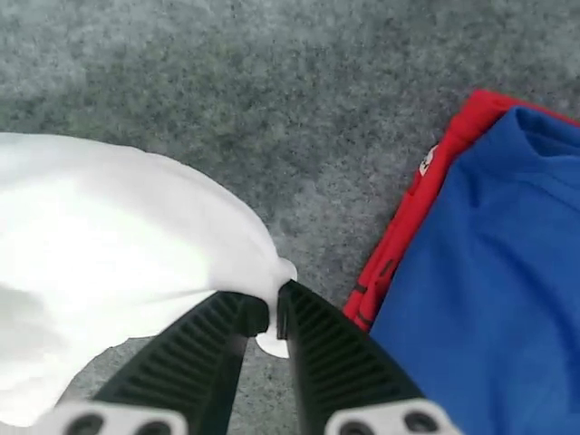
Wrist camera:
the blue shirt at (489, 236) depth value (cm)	16.3
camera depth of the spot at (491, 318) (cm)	17.8
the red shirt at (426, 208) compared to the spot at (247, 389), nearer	red shirt at (426, 208)
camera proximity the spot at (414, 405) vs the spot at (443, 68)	spot at (414, 405)
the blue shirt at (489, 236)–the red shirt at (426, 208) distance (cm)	2.6
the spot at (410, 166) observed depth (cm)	18.8
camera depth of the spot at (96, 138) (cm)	18.5
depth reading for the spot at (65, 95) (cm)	17.8
